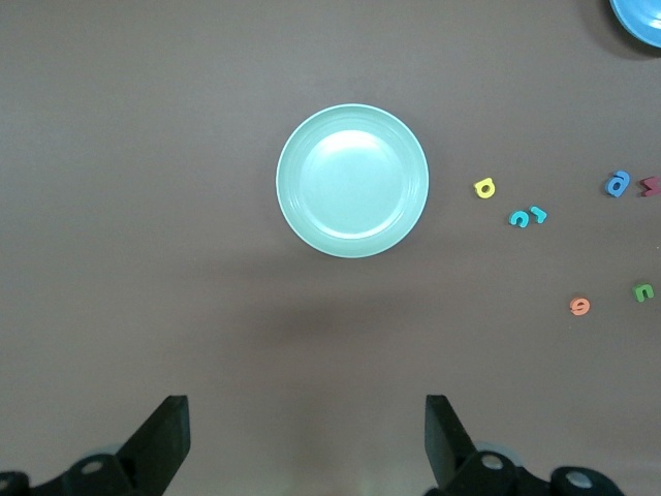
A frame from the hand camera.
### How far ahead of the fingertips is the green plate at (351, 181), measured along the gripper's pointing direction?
15.1 inches

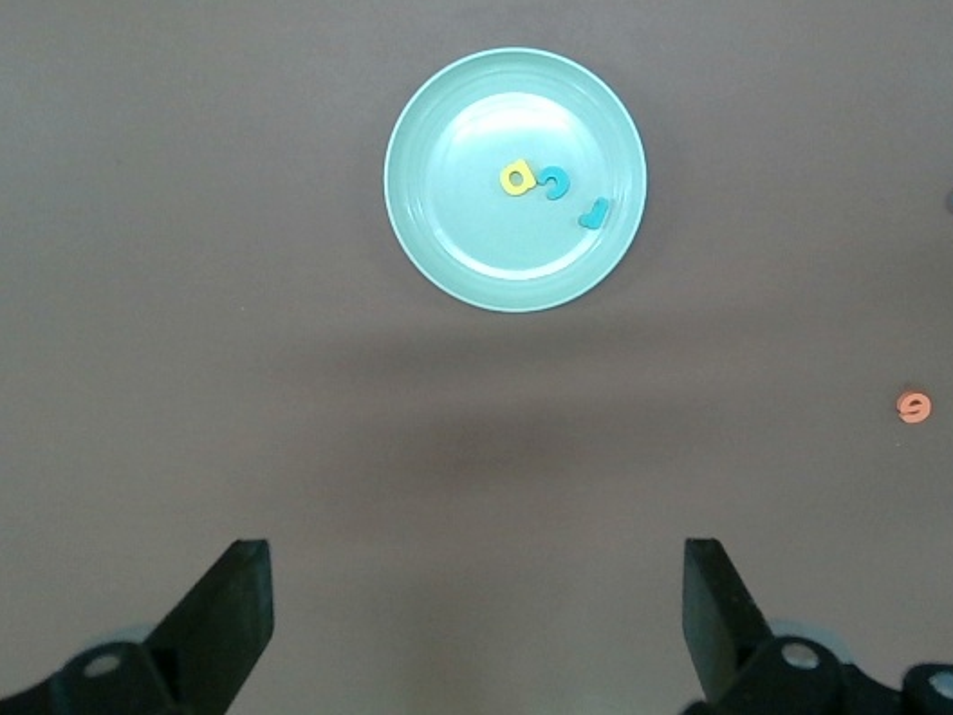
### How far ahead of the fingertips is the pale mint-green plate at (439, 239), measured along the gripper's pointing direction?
15.4 inches

